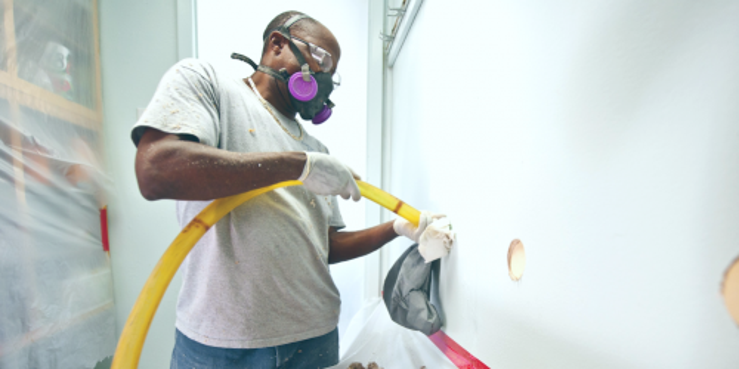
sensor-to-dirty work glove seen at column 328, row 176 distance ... 88.8 cm
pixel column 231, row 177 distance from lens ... 76.4 cm
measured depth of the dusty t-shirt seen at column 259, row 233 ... 95.8 cm
